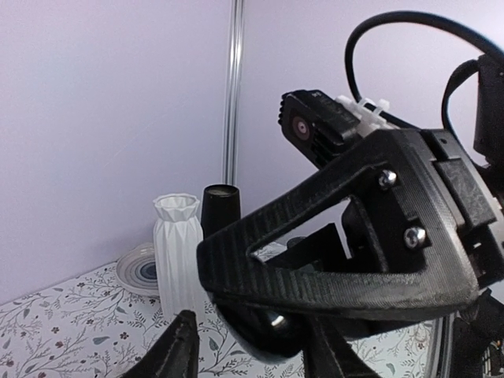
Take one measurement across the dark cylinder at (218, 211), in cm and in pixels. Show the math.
Physical span ≈ 7.7 cm
Opposite edges: (201, 211), (240, 211)
Apparent span = 240 - 201 = 39 px
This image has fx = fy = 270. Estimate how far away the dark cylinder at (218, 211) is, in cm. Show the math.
Depth = focal length · physical span / apparent span = 270 · 7.7 / 39 = 53.3 cm
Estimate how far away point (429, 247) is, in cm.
6.2
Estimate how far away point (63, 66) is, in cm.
41.1
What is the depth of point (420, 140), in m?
0.083
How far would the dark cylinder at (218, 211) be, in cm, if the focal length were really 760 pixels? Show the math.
Depth = focal length · physical span / apparent span = 760 · 7.7 / 39 = 150.1 cm
